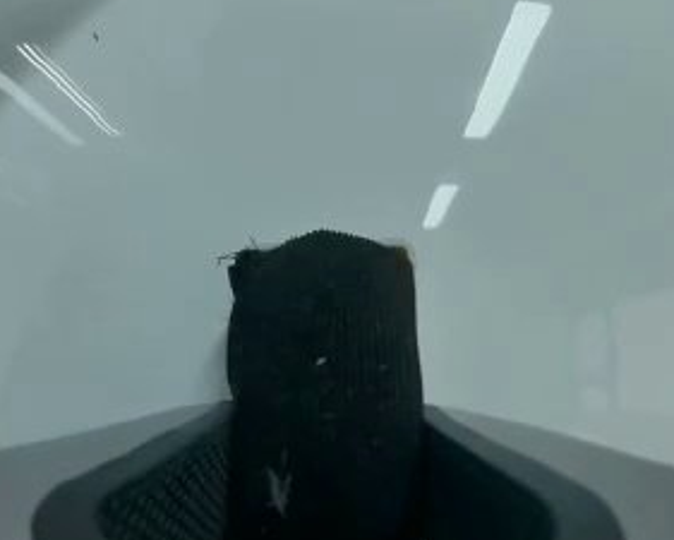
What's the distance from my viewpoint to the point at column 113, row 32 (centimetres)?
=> 18.9
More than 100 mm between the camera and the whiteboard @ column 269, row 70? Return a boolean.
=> true
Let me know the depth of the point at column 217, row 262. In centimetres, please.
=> 15.3
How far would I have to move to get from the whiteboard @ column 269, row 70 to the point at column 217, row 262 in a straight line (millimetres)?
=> 107
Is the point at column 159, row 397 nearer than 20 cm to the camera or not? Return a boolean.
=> true
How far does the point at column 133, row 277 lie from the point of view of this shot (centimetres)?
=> 15.5
